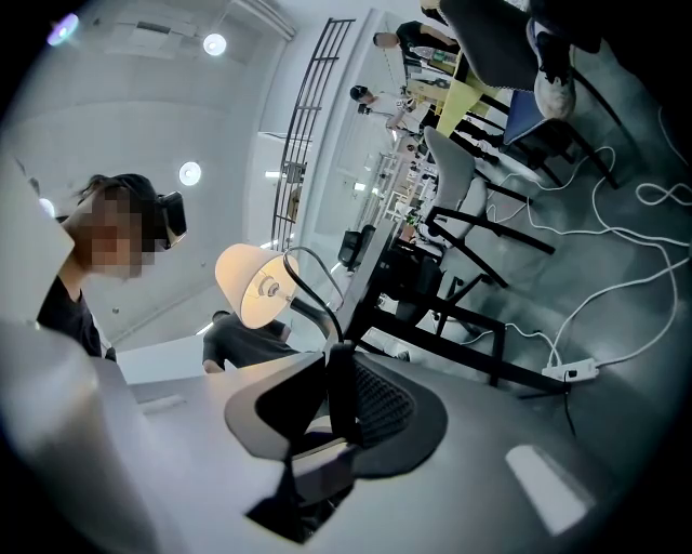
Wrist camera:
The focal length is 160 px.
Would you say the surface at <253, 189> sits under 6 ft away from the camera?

No

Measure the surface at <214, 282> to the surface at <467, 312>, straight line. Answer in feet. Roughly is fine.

It comes to 22 ft.

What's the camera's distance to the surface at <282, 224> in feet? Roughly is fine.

About 13 ft.

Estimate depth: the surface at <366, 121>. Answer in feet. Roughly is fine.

Somewhere near 9 ft.

